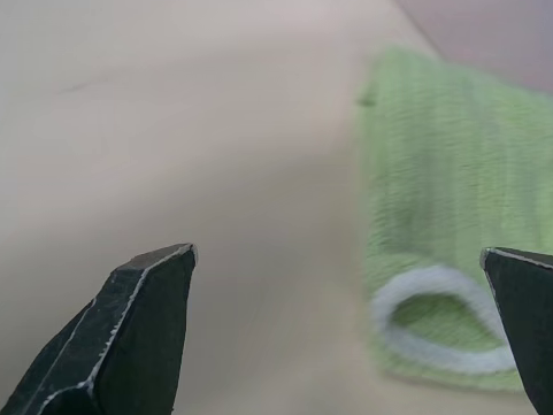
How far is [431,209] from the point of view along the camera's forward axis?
18.8 centimetres

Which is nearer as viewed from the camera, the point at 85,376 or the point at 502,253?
the point at 85,376

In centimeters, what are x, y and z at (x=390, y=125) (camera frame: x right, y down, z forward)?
(5.2, -3.7, 20.6)

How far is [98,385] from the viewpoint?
58 millimetres

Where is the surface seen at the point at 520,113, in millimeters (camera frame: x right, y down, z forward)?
(120, -47, 217)

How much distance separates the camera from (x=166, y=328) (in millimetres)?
81

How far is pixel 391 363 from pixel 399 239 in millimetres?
48

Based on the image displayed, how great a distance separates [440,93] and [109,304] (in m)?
0.190

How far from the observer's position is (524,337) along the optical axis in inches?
3.25

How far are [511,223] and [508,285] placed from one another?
12.1 centimetres

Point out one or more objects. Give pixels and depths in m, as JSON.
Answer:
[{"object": "towel", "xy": [473, 233], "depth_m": 0.188}]

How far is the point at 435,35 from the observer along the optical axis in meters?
0.306

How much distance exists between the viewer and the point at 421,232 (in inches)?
7.20

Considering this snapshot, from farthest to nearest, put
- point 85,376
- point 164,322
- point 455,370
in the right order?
point 455,370 → point 164,322 → point 85,376

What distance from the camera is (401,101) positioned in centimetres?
21.1

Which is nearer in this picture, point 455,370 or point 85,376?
point 85,376

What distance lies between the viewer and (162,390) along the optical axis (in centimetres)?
7.8
